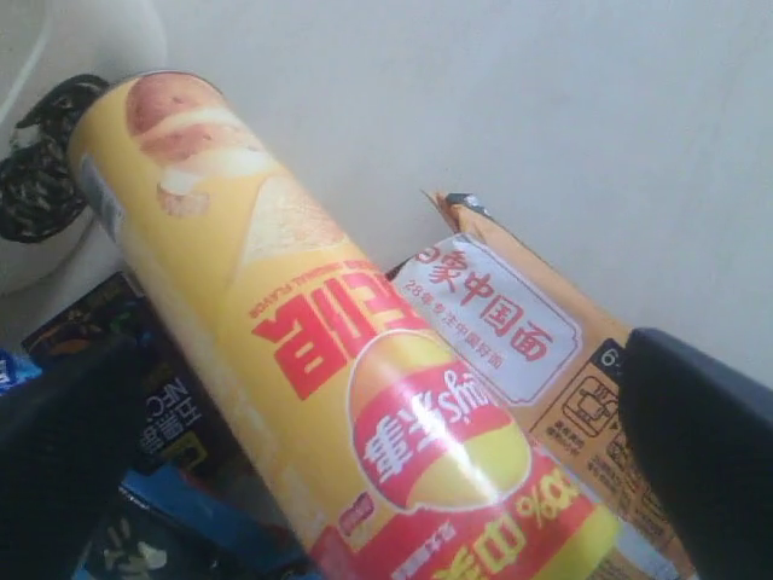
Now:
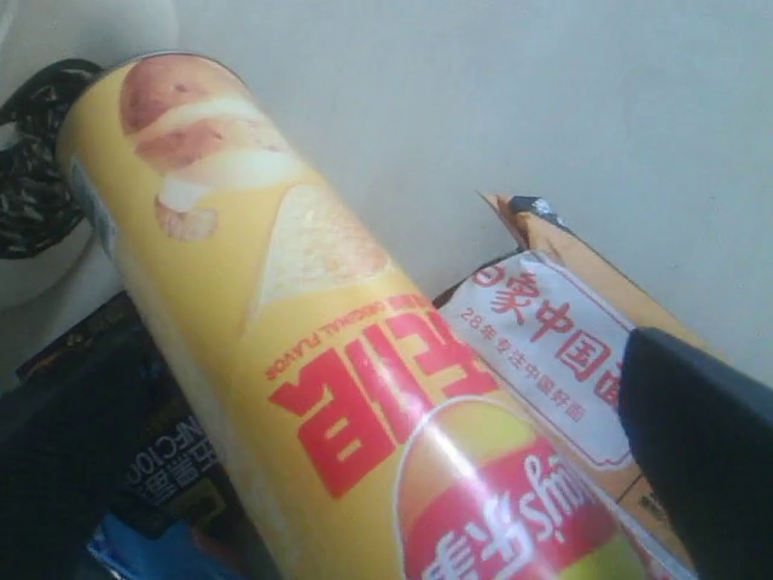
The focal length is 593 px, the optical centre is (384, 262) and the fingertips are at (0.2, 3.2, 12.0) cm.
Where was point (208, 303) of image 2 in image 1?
[202, 265]
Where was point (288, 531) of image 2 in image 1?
[266, 428]
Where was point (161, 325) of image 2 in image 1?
[161, 284]
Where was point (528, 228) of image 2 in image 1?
[459, 217]
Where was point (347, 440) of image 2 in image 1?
[311, 358]
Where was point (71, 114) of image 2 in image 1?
[83, 120]
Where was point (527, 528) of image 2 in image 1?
[442, 413]
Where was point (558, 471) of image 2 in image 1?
[469, 382]
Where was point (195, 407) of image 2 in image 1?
[187, 350]
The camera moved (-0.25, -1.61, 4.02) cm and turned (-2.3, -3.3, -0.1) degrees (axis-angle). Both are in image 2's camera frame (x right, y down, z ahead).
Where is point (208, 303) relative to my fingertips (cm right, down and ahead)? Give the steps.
Match in image 1: (202, 265)
Lens distortion: small
Corrected for the turn = (202, 265) rotated by (2.3, 3.3, 0.1) degrees = (239, 241)
Disparity in y = 241 - 303 = -62 px
Pixels from centre = 241 - 262 = -21 px
Depth = (focal length * move down - pixels from centre * move ahead) / disparity = (593 * (-1.61) - (-21) * 4.02) / (-62) = (-954.73 - (-84.42)) / (-62) = -870.31 / (-62) = 14.0 cm
Right of the camera = (x - centre x) * depth / focal length = (208 - 384) * 14.0 / 593 = -4.2 cm
Down from the camera = (y - centre y) * depth / focal length = (303 - 262) * 14.0 / 593 = 1.0 cm
Offset = (right, down, depth) - fingertips = (-4.2, 1.0, 14.0) - (0.2, 3.2, 12.0) = (-4.4, -2.2, 2.0) cm
Would closing now pinch that exact spot? no
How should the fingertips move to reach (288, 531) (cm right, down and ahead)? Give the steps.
Match in image 1: (266, 428)
Lens distortion: small
Corrected for the turn = (266, 428) rotated by (2.3, 3.3, 0.1) degrees = (302, 401)
Disparity in y = 401 - 531 = -130 px
Pixels from centre = 401 - 262 = 139 px
Depth = (focal length * move down - pixels from centre * move ahead) / disparity = (593 * (-1.61) - 139 * 4.02) / (-130) = (-954.73 - 558.78) / (-130) = -1513.51 / (-130) = 11.6 cm
Right of the camera = (x - centre x) * depth / focal length = (288 - 384) * 11.6 / 593 = -1.9 cm
Down from the camera = (y - centre y) * depth / focal length = (531 - 262) * 11.6 / 593 = 5.3 cm
Offset = (right, down, depth) - fingertips = (-1.9, 5.3, 11.6) - (0.2, 3.2, 12.0) = (-2.1, 2.1, -0.4) cm
Would closing now pinch that exact spot? maybe
